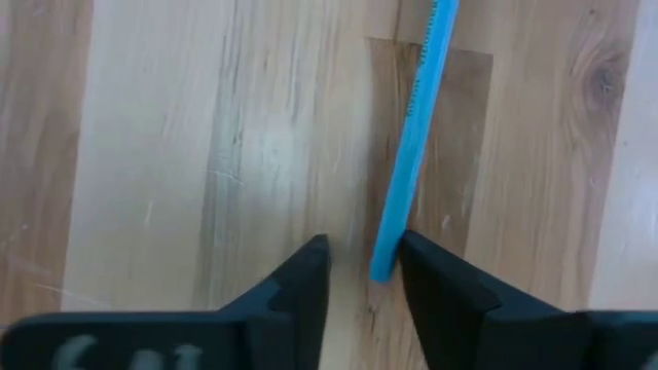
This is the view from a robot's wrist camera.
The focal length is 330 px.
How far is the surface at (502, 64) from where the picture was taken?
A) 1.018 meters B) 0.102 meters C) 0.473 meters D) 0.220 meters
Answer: B
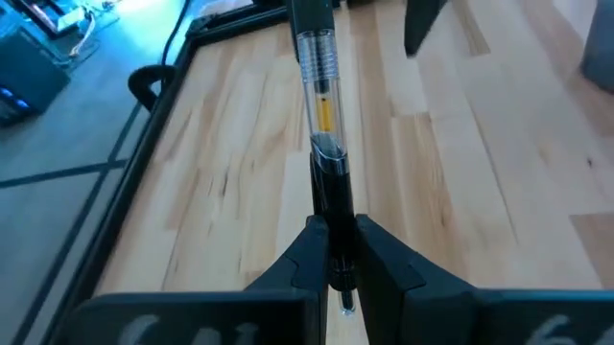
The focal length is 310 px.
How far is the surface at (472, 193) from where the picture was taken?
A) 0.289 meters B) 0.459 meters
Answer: A
